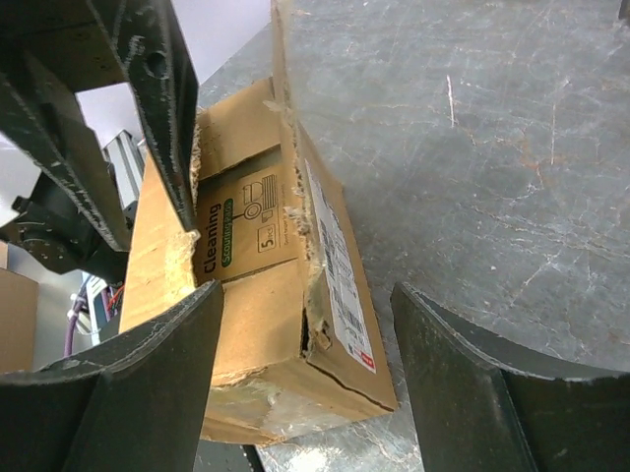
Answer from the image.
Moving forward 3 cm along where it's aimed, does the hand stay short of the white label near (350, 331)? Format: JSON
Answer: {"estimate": false}
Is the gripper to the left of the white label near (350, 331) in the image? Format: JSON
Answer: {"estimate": true}
